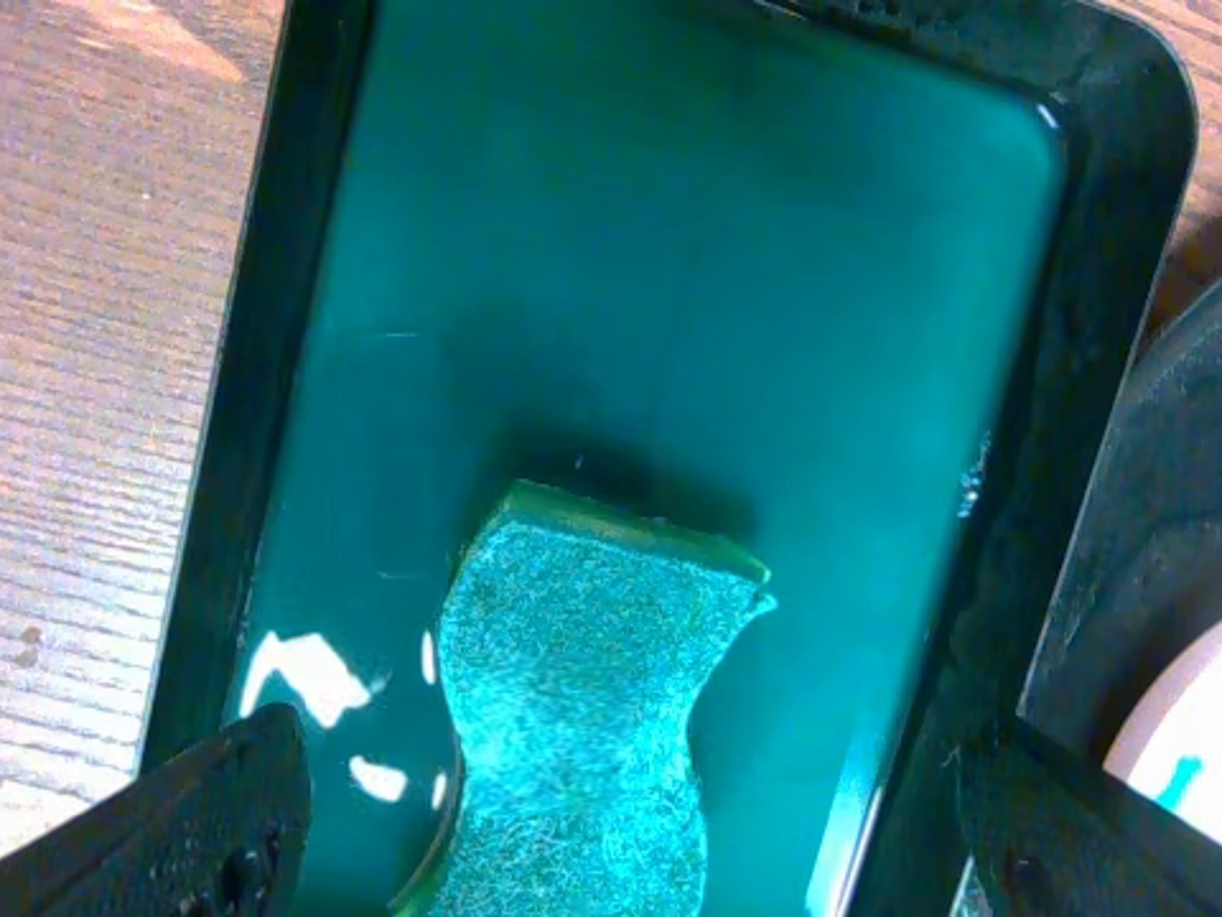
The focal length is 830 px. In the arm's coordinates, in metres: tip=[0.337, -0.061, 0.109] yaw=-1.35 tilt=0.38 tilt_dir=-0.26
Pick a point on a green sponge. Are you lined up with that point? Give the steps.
Green sponge: pixel (607, 599)
Going straight down, the gripper lands at: (558, 561)
Offset right in the image ≈ 0.010 m
Offset up in the image ≈ -0.009 m
Image right, in the arm's axes = (cos(yaw), sin(yaw)) = (cos(-1.35), sin(-1.35)) = (0.219, -0.976)
Image up, in the arm's axes = (-sin(yaw), cos(yaw)) = (0.976, 0.219)
Move = offset right * image right + offset up * image up = 0.010 * (0.219, -0.976) + (-0.009) * (0.976, 0.219) = (-0.007, -0.012) m
Target = tip + move = (0.337, -0.061) + (-0.007, -0.012) = (0.330, -0.073) m
Distance to move = sqrt((-0.007)^2 + (-0.012)^2) = 0.014 m
Lined up (within 0.02 m)? 0.014 < 0.02, so yes
